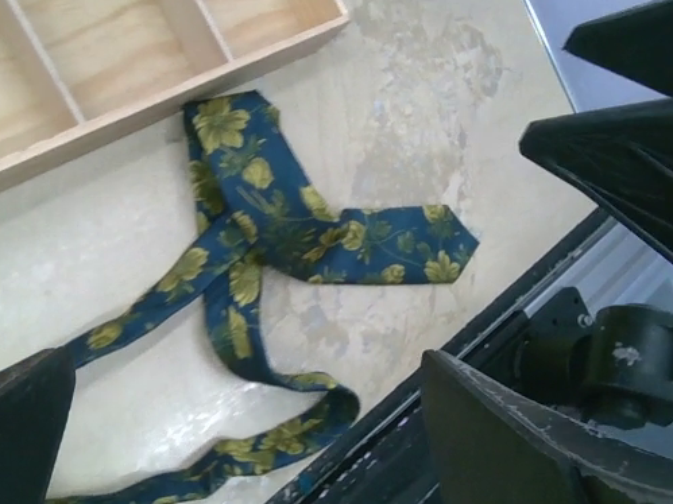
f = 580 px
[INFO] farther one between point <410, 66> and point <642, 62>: point <410, 66>
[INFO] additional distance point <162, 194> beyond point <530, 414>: 29.2 cm
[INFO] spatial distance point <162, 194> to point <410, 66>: 26.8 cm
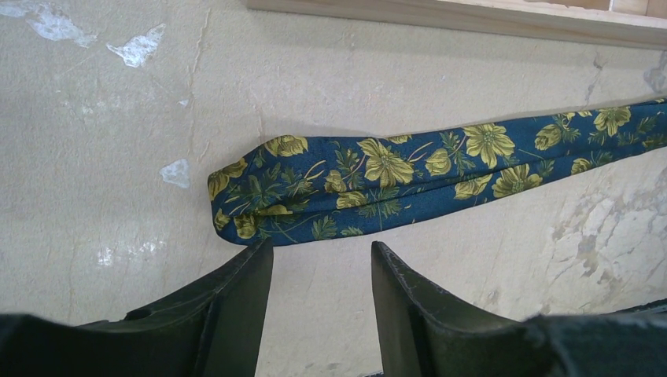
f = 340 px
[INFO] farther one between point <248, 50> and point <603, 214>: point <603, 214>
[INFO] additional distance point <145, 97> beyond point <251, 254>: 6.8 cm
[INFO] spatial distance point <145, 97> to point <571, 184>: 34.7 cm
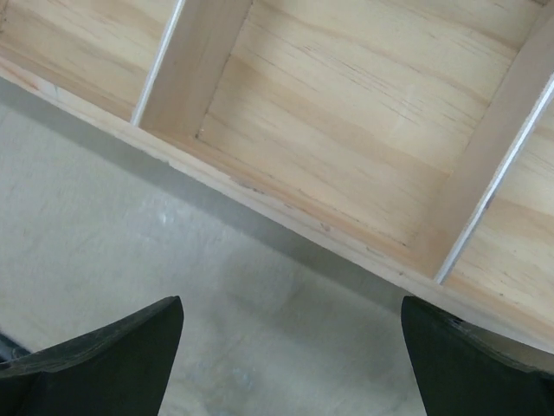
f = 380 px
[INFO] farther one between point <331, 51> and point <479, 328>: point <331, 51>
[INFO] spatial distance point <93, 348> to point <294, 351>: 10.5 cm
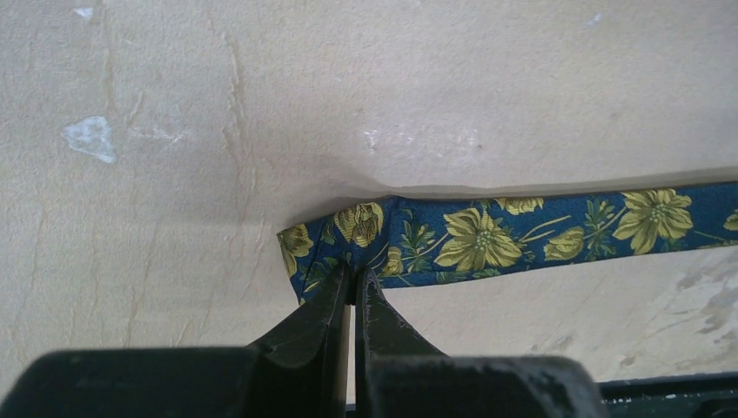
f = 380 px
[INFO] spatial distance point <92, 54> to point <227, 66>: 4.1 cm
